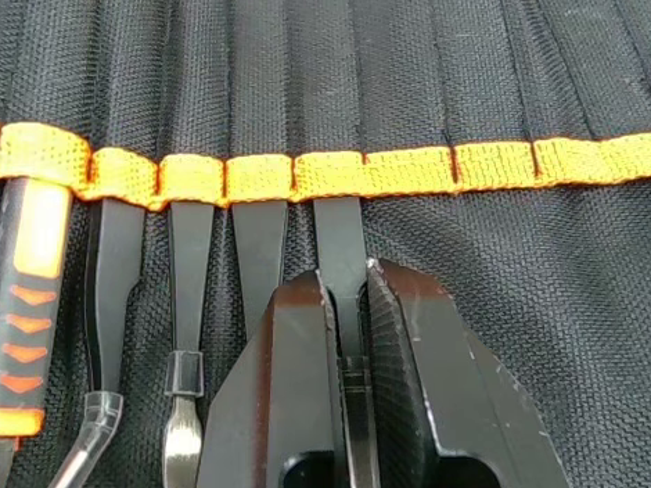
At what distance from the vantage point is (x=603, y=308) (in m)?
0.10

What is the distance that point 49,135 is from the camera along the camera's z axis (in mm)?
97

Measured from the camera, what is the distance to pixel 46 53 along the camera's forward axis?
0.333ft

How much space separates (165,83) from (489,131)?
68mm

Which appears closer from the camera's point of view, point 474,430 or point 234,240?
point 474,430

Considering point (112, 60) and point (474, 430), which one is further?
point (112, 60)

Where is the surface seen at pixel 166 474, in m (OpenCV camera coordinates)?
(-0.025, 0.037, 0.087)

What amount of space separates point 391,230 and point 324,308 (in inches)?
1.20

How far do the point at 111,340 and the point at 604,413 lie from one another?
85mm

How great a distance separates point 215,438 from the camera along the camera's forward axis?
6.2cm

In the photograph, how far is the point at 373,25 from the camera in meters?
0.12

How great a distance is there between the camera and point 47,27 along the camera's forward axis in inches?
4.06

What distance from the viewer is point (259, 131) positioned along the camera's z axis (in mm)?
106

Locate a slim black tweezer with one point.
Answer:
[342,314]

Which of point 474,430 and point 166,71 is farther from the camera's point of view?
point 166,71

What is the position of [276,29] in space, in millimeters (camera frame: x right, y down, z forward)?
(-11, -48, 120)

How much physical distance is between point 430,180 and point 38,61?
3.08 inches

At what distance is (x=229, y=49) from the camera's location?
0.396 ft
